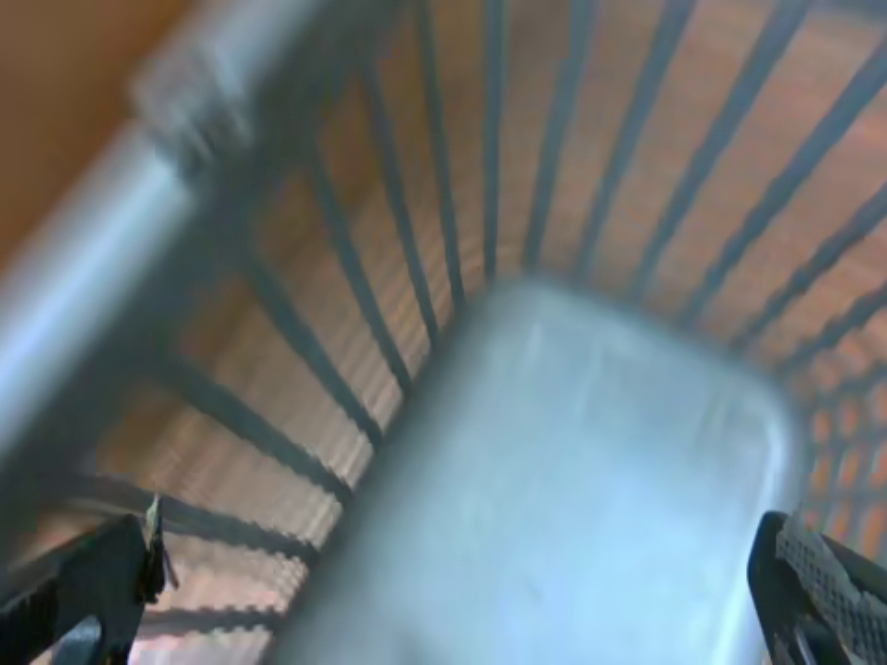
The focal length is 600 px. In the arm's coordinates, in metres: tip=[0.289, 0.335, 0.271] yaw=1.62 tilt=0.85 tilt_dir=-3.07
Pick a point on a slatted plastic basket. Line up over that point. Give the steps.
Slatted plastic basket: pixel (601, 185)
Where the gripper would land: (463, 574)
Error right in the picture ≈ 0.078 m
Error up in the picture ≈ 0.197 m
Picture right, in the arm's axes = (cos(yaw), sin(yaw)) = (cos(1.62), sin(1.62)) = (-0.049, 0.999)
Picture up, in the arm's axes = (-sin(yaw), cos(yaw)) = (-0.999, -0.049)
Move = error right · picture right + error up · picture up = 0.078 · (-0.049, 0.999) + 0.197 · (-0.999, -0.049) = (-0.201, 0.068) m
Goal = tip + move = (0.289, 0.335) + (-0.201, 0.068) = (0.088, 0.403) m
Distance to move = √((-0.201)² + 0.068²) = 0.212 m
Lined up before the move (within 0.02 m)? 0.212 ≥ 0.02, so no
